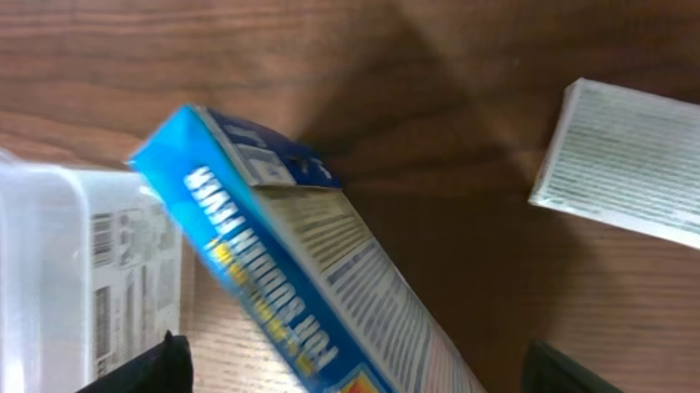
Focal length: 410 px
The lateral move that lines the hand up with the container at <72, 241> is 111 millimetres to the left.
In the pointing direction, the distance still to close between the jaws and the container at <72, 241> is 68 millimetres.
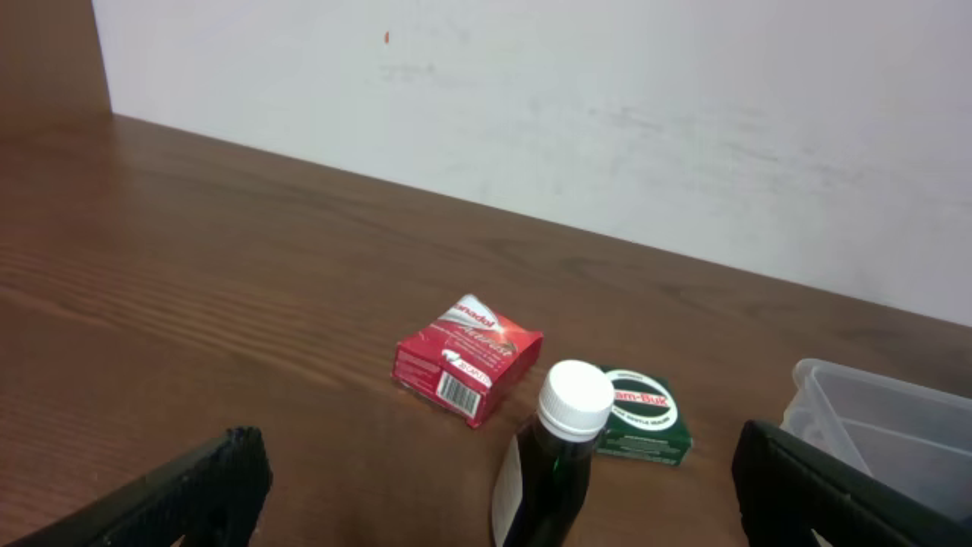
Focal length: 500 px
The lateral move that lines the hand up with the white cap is 37 millimetres to the right.
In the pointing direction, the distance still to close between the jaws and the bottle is 84 millimetres.
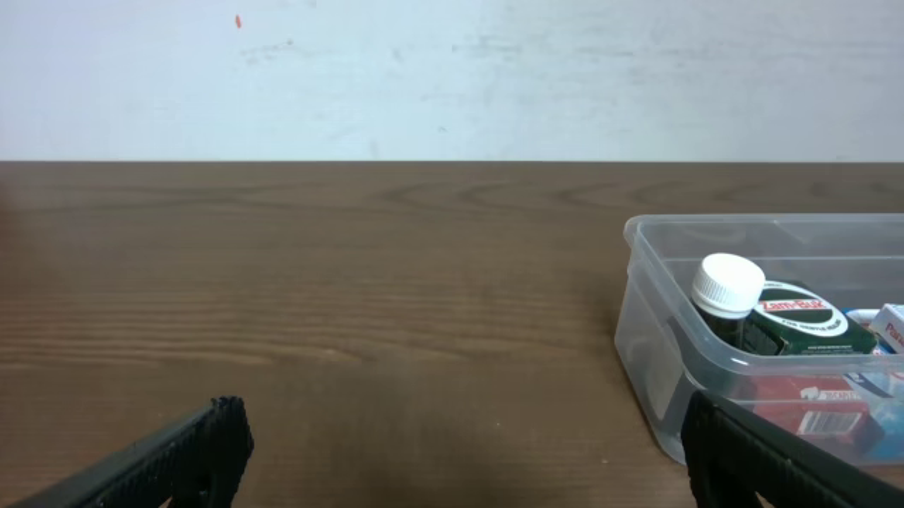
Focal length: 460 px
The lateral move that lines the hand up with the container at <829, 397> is 184 millimetres to the right.
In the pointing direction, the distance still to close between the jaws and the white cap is 126 millimetres.
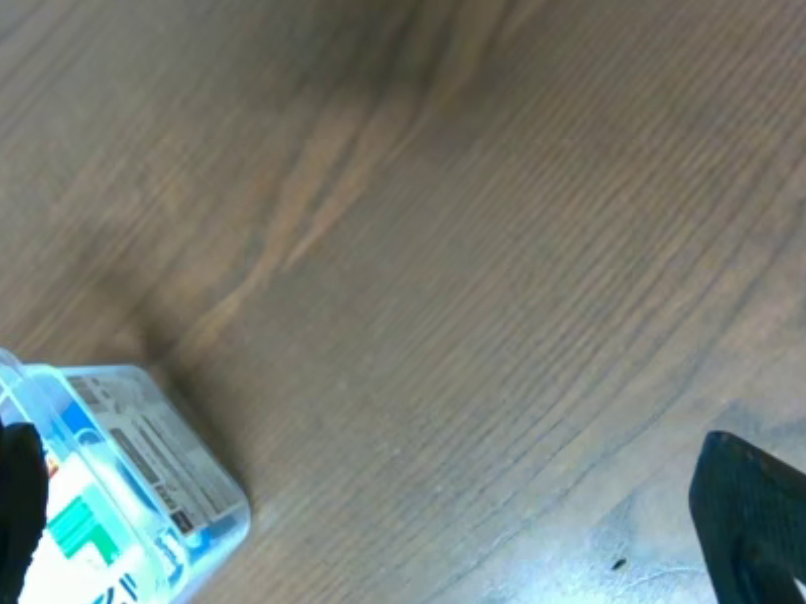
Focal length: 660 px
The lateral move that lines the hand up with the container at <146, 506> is 93 millimetres to the left.
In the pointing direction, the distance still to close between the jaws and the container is 129 millimetres.
